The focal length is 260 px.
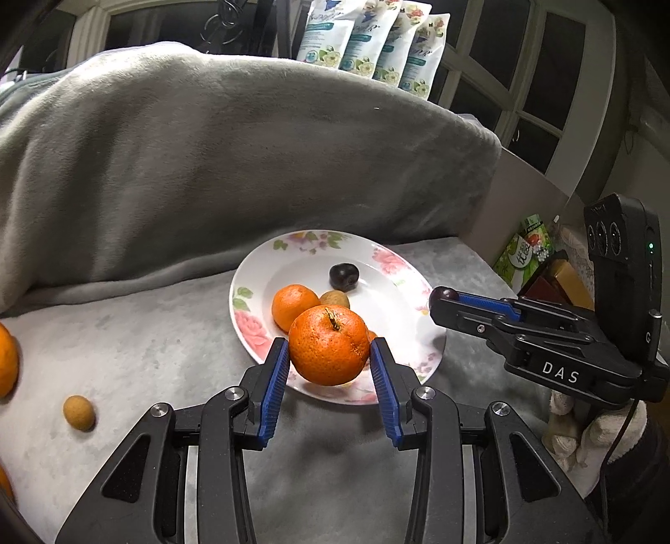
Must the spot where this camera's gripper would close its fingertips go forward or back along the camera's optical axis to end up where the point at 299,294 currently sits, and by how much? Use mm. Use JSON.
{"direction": "forward", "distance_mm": 54}

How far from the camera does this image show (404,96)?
0.201 metres

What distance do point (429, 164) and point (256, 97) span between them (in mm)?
214

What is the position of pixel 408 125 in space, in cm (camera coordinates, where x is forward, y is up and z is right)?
(22.3, 15.7, 8.0)

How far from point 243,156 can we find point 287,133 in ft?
0.130

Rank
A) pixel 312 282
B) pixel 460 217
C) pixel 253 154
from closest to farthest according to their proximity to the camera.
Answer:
pixel 253 154 → pixel 312 282 → pixel 460 217

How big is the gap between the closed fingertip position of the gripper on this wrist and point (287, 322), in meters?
0.060

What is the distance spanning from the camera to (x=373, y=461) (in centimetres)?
13.6

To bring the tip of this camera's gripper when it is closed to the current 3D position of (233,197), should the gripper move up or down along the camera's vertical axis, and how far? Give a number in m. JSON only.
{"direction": "up", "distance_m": 0.101}

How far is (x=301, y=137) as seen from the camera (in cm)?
18.8

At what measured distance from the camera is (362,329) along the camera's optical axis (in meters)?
0.118

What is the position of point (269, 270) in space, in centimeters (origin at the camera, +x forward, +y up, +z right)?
(22.0, 0.7, -5.3)

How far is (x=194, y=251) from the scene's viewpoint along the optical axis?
215 mm

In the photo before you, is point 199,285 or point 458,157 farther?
point 458,157

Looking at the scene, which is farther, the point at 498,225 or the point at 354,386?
the point at 498,225

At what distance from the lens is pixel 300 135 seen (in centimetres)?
18.6

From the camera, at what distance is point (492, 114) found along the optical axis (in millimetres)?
1213

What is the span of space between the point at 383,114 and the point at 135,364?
29.9 cm

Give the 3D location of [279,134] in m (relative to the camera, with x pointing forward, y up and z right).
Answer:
(0.176, 0.113, -0.040)

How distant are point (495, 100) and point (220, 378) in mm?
1897

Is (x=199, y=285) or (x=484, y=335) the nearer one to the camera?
(x=484, y=335)

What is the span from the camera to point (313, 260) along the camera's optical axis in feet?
0.822

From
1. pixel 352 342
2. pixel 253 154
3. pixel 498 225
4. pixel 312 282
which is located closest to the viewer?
pixel 352 342

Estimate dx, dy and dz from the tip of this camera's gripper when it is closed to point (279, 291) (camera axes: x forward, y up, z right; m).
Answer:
(0.056, 0.025, -0.037)

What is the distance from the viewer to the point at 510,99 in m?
1.105

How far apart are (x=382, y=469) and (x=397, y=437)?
0.105 meters

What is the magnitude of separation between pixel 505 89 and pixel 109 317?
2.046 meters
